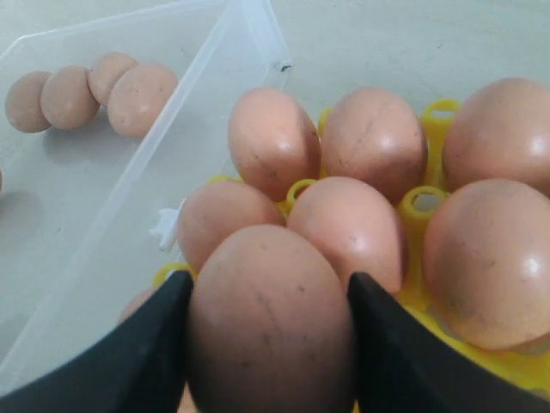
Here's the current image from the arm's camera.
Depth reading at the spot at pixel (x=299, y=33)?
Answer:
~34.9 centimeters
Is the spot at pixel (x=17, y=331) more remote from the camera than the spot at pixel (x=78, y=140)?
Answer:
no
Distance, the spot at pixel (x=78, y=140) to the spot at pixel (x=17, y=331)?
Answer:
~16.7 centimeters
Distance of the spot at pixel (x=160, y=82) from the lens?
Answer:
~28.9 centimeters
Range to the spot at pixel (x=289, y=48)?
Answer:
~34.0 centimeters
What's the camera depth reading for the spot at pixel (x=55, y=167)?
Answer:
~34.4 centimeters
Please give distance of the spot at pixel (x=289, y=48) from the spot at pixel (x=160, y=82).
Answer:
~11.0 centimeters
The spot at pixel (x=76, y=189) is how far from the camera?
Answer:
~31.5 centimeters
